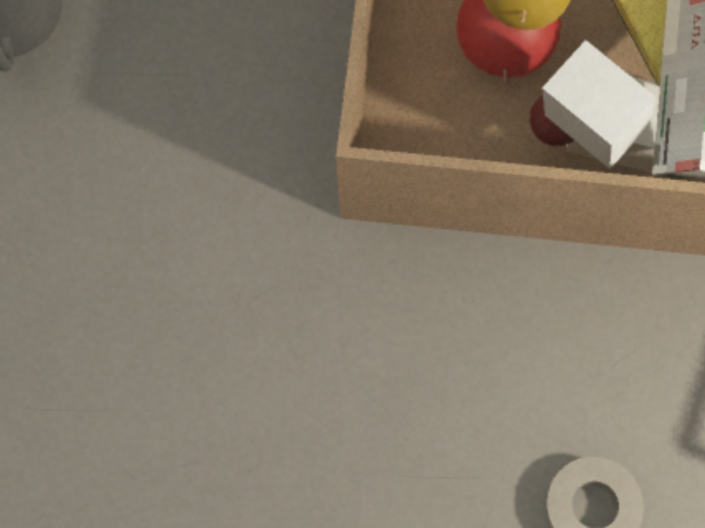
The block @ [598, 104] — depth? Answer: 85.6 cm
The spot at [451, 45] — depth? Answer: 102.8 cm
The spot at [218, 221] — depth? Answer: 98.9 cm
The spot at [578, 117] — depth? Answer: 85.7 cm
